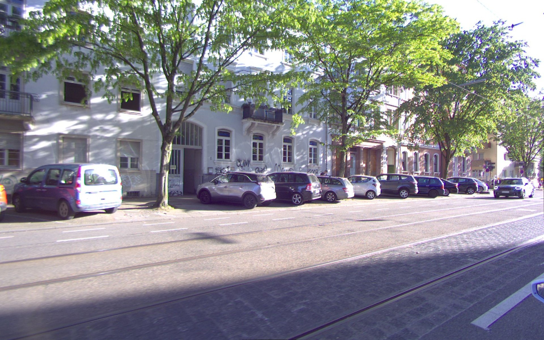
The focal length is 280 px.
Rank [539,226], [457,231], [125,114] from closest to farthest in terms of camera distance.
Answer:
[457,231] < [539,226] < [125,114]

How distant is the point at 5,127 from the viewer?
1239 centimetres

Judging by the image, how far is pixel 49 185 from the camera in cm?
922

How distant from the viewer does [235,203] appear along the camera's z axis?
14.0m

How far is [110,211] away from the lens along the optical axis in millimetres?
10483

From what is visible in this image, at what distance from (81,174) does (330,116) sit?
1638 cm

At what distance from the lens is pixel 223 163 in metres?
18.4

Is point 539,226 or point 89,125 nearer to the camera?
point 539,226

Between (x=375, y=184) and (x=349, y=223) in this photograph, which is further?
(x=375, y=184)

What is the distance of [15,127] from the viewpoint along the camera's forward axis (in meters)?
12.6

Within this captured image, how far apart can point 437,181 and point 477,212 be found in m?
11.1

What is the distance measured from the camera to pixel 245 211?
1174cm

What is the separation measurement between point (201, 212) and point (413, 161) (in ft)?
94.4

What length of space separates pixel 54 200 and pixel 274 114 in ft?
46.3

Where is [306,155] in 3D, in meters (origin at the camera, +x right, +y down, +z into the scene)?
(2.62, -1.28, 22.53)

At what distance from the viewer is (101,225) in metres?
8.49

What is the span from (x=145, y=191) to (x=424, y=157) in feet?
102

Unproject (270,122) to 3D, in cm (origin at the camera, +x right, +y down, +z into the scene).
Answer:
(-26, -330, 1939)

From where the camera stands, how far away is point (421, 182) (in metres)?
21.9

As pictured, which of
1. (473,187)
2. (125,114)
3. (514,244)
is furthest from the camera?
(473,187)

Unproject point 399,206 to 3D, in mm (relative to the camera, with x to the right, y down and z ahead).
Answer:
(6221, 1639, 13783)

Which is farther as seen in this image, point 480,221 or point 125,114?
point 125,114

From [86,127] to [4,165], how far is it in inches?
141
